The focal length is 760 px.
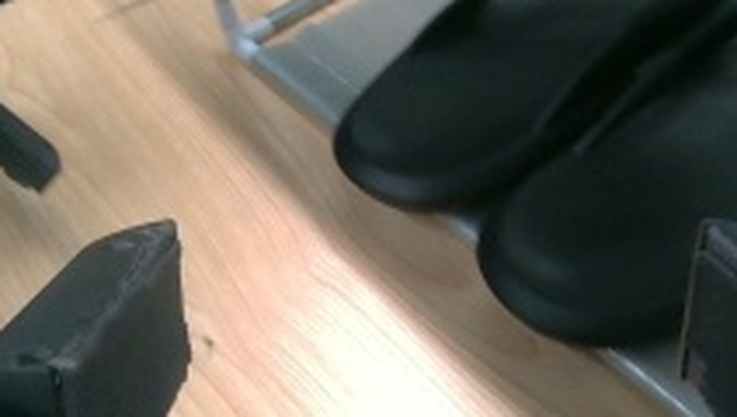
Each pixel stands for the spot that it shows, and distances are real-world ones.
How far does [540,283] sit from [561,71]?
0.112 m

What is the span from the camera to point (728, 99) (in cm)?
32.2

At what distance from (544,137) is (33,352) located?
0.272 metres

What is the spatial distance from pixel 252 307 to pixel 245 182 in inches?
2.94

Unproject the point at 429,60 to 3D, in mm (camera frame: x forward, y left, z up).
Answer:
(355, -28, 69)

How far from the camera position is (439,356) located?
296 millimetres

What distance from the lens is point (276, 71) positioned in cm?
41.1

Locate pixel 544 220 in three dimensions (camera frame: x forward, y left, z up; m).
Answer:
(0.287, -0.067, -0.005)

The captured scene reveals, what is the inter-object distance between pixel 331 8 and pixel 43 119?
0.582 feet

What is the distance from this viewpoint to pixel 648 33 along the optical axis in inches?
12.54

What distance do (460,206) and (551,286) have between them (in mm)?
60

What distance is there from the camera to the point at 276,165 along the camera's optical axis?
14.83 inches

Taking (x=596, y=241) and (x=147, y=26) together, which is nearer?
(x=596, y=241)

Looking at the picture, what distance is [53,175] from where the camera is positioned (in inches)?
13.12

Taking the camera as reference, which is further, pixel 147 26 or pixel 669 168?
pixel 147 26

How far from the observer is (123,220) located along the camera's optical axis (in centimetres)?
36.6

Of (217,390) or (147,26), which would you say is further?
(147,26)

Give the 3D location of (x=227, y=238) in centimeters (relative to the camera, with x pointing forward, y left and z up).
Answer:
(35.1, 6.5, -1.4)

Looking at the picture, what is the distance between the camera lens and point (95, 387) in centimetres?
7.2

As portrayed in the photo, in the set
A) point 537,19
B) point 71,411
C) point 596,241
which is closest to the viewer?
point 71,411

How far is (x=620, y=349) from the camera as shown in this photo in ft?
0.913

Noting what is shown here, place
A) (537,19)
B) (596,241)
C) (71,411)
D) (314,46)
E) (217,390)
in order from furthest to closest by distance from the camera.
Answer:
1. (314,46)
2. (537,19)
3. (217,390)
4. (596,241)
5. (71,411)

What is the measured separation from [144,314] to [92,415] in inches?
0.62
